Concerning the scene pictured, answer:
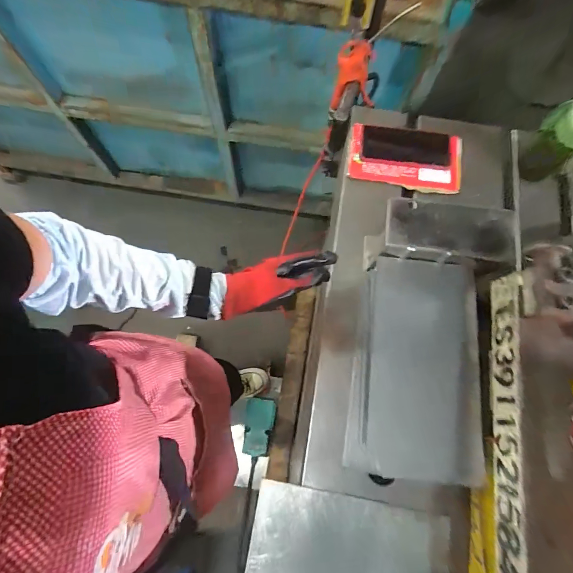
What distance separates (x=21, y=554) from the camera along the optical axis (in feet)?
0.509

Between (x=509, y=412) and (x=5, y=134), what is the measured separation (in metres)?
1.979

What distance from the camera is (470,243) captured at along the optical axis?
0.427m

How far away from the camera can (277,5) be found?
718 mm

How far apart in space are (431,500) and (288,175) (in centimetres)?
123.4

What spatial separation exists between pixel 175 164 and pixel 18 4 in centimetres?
65.6

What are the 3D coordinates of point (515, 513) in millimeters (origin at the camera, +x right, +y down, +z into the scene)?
(243, 241, 350)

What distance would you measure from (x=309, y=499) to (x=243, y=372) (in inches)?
32.51

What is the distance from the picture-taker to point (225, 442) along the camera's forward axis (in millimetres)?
703

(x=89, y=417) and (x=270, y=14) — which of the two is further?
(x=270, y=14)

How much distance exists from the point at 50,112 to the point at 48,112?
0.015 metres

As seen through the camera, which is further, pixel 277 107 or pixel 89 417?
pixel 277 107

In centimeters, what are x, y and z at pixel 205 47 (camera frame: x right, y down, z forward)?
(-21.5, -63.0, 86.9)

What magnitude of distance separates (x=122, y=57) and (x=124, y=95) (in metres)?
0.150

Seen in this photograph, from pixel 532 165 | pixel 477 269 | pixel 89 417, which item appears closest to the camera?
pixel 89 417

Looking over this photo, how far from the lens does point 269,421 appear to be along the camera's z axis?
110.5 centimetres

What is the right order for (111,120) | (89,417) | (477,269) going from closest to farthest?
(89,417), (477,269), (111,120)

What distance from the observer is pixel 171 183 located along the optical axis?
1583mm

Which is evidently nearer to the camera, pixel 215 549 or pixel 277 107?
pixel 277 107

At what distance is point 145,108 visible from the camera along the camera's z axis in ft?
3.596

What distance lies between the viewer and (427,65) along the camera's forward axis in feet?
2.578

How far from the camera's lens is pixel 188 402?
0.441 metres

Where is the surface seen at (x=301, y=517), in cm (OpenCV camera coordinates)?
(2.0, 31.5, 44.9)
